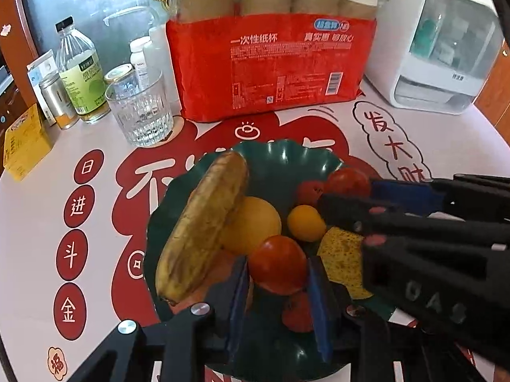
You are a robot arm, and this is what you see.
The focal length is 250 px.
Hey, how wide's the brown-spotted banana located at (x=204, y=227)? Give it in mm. 29 mm.
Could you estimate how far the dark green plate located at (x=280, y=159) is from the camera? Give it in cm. 26.7 cm.
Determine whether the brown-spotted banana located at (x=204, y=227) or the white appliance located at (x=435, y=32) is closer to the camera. The brown-spotted banana.
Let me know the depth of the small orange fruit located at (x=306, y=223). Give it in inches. 8.4 in.
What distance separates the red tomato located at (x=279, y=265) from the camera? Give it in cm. 11.2 cm.
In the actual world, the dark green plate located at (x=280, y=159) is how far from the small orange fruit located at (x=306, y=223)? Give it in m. 0.087 m.
